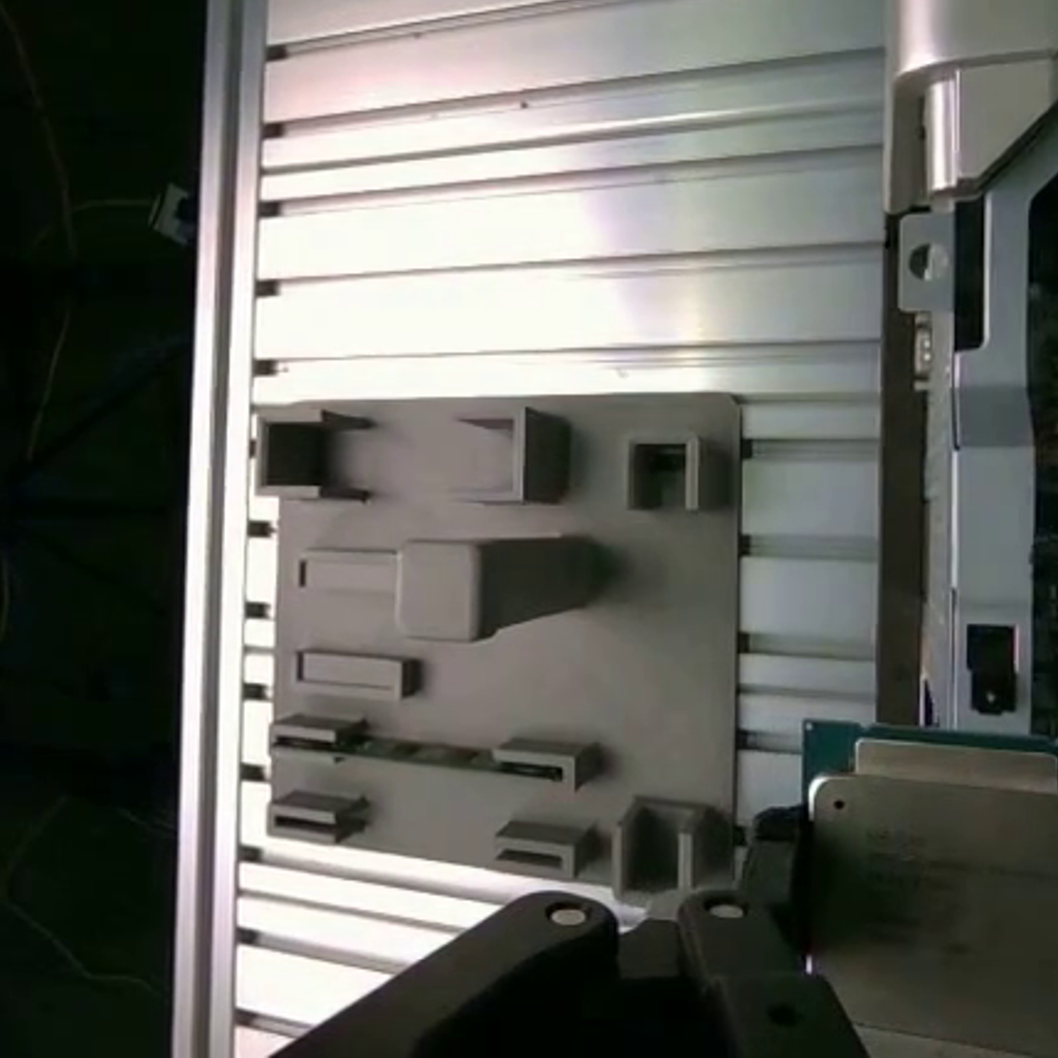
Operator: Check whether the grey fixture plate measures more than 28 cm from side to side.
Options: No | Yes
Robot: No
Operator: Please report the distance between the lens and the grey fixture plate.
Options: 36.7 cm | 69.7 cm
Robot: 36.7 cm
